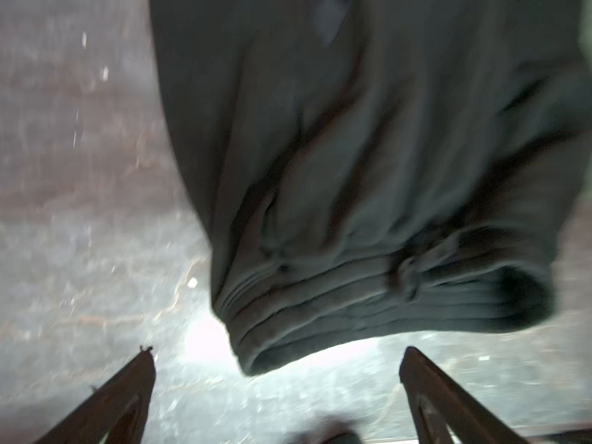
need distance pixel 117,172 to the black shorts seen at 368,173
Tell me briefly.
About 21.2 centimetres apart.

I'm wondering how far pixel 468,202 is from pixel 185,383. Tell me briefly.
About 31.4 centimetres, straight-line.

